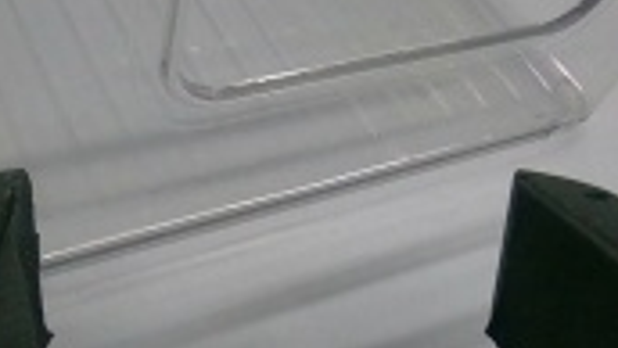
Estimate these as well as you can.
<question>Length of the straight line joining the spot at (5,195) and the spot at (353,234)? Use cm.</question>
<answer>8.4 centimeters</answer>
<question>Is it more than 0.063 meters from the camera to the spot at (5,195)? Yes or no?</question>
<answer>yes</answer>
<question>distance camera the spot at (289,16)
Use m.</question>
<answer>0.200 meters</answer>
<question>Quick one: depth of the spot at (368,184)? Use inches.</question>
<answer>6.8 inches</answer>
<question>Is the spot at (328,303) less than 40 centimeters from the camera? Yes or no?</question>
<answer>yes</answer>
